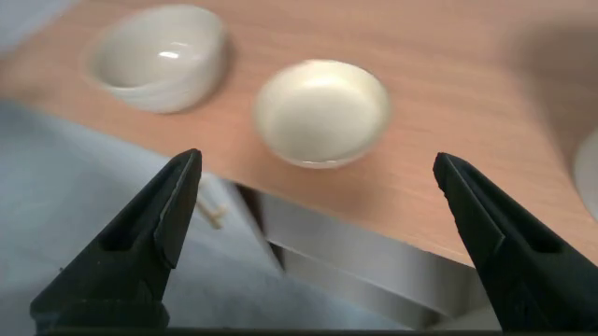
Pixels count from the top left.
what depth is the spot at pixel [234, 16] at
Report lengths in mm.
495
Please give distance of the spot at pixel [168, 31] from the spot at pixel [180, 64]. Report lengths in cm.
4.1
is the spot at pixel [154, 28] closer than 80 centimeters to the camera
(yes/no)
Yes.
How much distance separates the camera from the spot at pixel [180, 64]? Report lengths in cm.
39.7
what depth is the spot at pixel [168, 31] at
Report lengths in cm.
37.7
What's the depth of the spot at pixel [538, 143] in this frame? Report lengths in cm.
31.6
